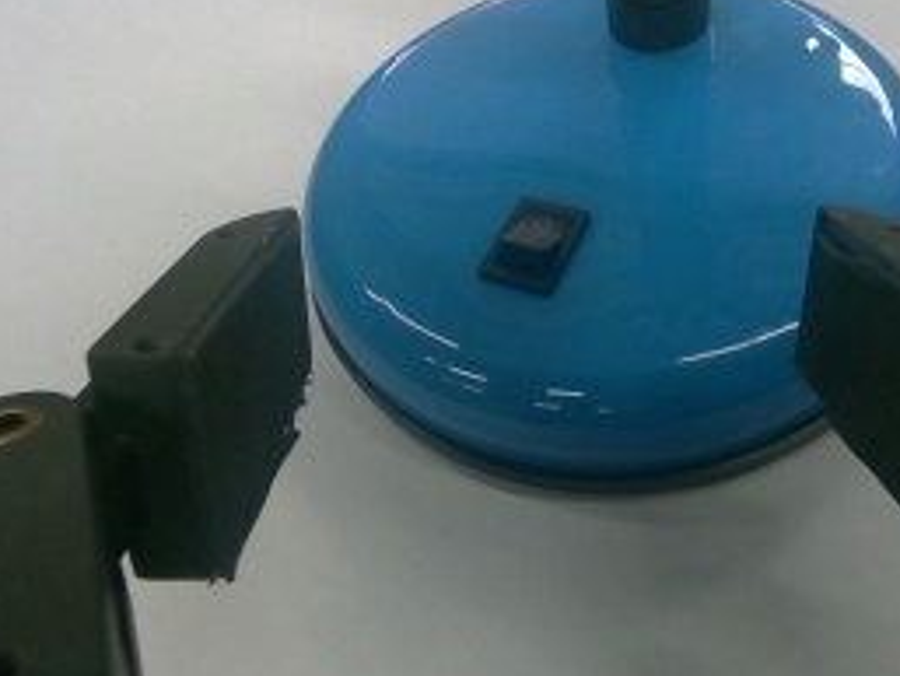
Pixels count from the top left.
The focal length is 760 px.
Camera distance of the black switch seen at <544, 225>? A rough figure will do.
Roughly 15 cm.
